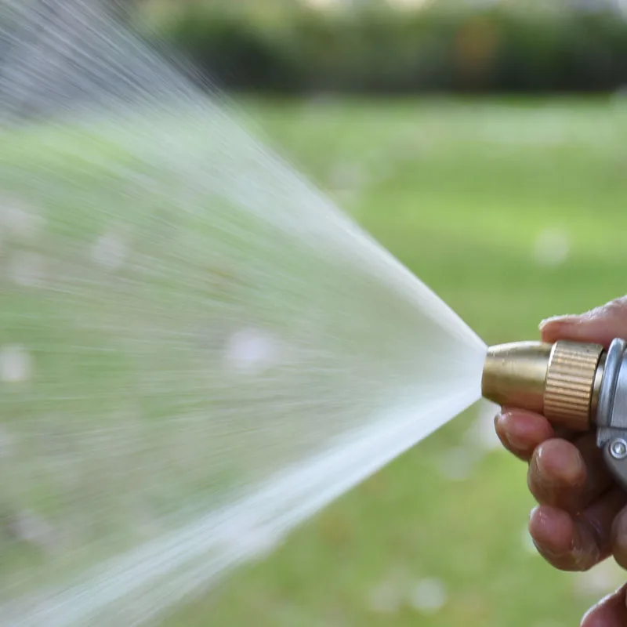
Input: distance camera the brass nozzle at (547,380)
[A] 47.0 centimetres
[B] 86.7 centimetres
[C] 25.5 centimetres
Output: [A]
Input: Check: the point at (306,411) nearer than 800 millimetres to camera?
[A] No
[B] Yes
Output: [B]
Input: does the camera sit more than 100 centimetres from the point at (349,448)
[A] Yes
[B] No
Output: [B]
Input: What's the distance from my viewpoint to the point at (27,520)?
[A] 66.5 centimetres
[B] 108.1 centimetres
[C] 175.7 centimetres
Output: [A]
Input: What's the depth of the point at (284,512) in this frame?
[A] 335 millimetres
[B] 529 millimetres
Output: [B]
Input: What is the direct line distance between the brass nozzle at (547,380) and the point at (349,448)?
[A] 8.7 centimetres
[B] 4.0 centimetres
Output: [A]
